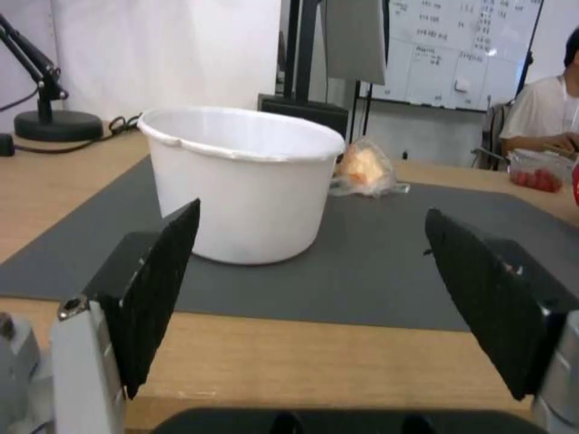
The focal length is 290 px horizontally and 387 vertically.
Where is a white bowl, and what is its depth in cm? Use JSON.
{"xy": [241, 180], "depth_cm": 24.9}
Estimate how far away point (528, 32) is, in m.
2.837
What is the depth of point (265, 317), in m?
0.242
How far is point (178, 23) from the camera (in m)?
0.721
